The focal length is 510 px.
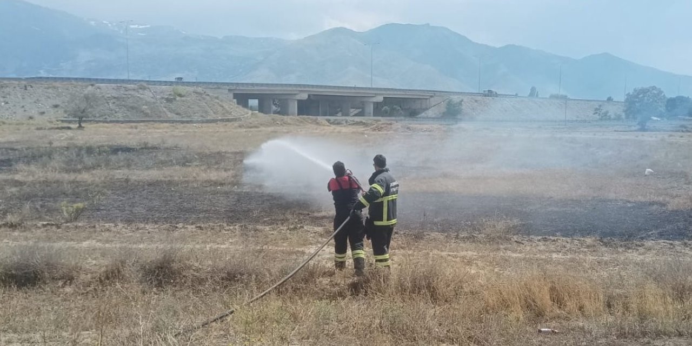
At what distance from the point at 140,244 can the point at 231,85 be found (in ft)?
219

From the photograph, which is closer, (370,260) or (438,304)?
(438,304)

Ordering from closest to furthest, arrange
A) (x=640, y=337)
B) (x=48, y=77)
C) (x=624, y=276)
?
(x=640, y=337)
(x=624, y=276)
(x=48, y=77)

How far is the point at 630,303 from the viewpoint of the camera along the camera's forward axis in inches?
254

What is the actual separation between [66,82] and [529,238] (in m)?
63.9

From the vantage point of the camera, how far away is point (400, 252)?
9.69 m

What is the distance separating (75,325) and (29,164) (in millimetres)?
20657

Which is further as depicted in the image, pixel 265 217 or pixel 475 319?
pixel 265 217

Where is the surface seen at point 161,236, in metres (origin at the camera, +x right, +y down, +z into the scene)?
(-3.89, 1.34, 10.68)

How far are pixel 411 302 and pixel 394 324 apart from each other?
100cm

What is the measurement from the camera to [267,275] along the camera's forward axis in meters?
7.39

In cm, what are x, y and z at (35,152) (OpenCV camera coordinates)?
(-1635, -107, 2673)

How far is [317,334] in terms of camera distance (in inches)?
205

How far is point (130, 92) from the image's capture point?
198 ft

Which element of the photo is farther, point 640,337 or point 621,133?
point 621,133

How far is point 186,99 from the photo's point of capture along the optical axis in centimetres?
6169

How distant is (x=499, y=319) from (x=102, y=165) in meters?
21.1

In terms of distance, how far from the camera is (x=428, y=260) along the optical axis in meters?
7.89

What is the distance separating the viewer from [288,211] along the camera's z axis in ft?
45.4

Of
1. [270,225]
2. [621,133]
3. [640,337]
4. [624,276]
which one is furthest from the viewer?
[621,133]

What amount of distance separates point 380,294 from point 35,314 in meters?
4.22

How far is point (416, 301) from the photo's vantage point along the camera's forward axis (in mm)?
6391

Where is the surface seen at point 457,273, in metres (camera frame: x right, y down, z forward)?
(1.60, 1.44, 7.27)
